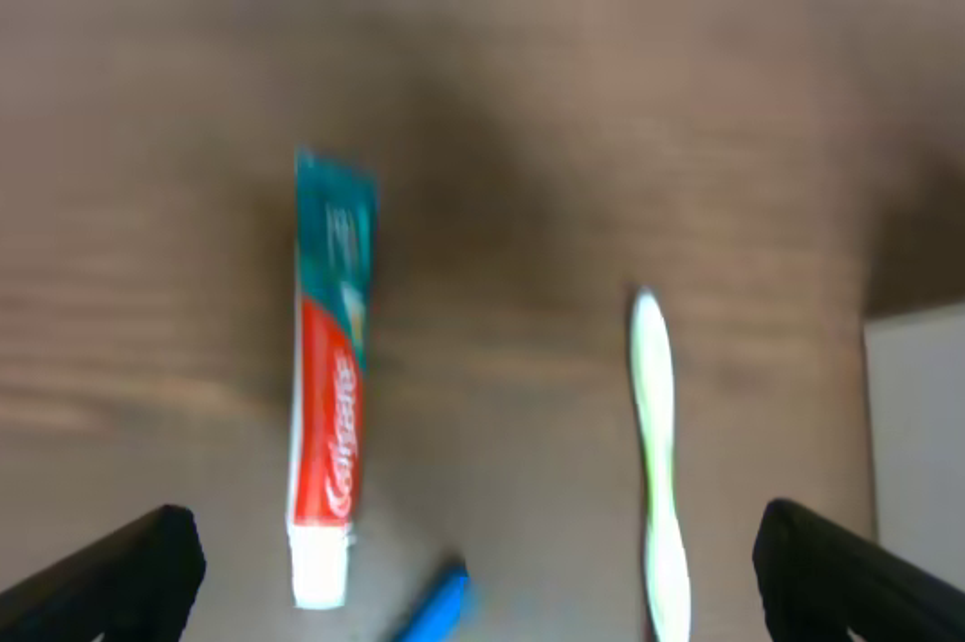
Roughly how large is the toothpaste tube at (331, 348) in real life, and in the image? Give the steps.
Actual size: about 14.8 cm
Opposite edges: (325, 609), (336, 165)
Apparent size = sqrt((336 - 325)^2 + (609 - 165)^2) = 444 px
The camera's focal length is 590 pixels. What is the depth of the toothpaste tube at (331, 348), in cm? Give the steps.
Depth = focal length * actual size / apparent size = 590 * 14.8 / 444 = 19.7 cm
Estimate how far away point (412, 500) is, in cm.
20.7
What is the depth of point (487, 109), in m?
0.230
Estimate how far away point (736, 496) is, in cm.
21.5
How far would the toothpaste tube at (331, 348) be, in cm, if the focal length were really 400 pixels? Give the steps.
Depth = focal length * actual size / apparent size = 400 * 14.8 / 444 = 13.3 cm
